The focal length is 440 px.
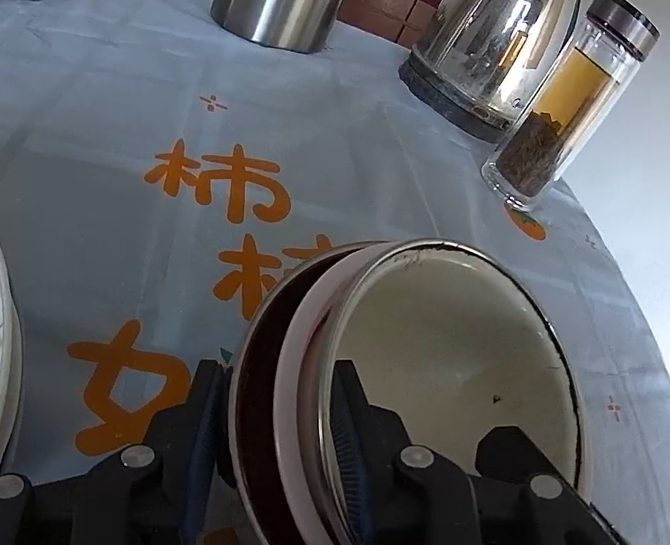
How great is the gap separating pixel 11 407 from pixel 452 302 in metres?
0.133

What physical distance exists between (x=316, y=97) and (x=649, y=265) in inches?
61.86

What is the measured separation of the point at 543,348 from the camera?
0.466ft

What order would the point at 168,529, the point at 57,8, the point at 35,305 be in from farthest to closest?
the point at 57,8
the point at 35,305
the point at 168,529

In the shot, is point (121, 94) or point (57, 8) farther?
point (57, 8)

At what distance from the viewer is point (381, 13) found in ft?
6.069

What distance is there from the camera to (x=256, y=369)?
0.311 feet

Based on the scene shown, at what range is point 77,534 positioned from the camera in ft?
0.166

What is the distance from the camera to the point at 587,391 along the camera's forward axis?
25.8cm

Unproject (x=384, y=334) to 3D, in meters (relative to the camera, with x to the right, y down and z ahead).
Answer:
(0.016, 0.020, 0.139)

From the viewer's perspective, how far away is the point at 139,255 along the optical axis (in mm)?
175

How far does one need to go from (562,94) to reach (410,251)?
0.973 ft

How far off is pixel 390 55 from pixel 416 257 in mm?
499

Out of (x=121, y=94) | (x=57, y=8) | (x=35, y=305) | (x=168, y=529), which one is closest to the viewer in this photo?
(x=168, y=529)

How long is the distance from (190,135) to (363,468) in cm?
22.2

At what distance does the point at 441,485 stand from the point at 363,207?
8.25 inches

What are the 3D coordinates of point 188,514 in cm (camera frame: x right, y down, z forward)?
(-2.4, 4.3, 6.6)

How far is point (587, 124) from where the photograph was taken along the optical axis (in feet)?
1.051

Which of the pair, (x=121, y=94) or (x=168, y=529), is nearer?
(x=168, y=529)

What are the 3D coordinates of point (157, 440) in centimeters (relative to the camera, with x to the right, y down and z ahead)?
(-3.6, 3.5, 8.0)

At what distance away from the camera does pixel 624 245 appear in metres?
1.470

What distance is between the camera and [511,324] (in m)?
0.145
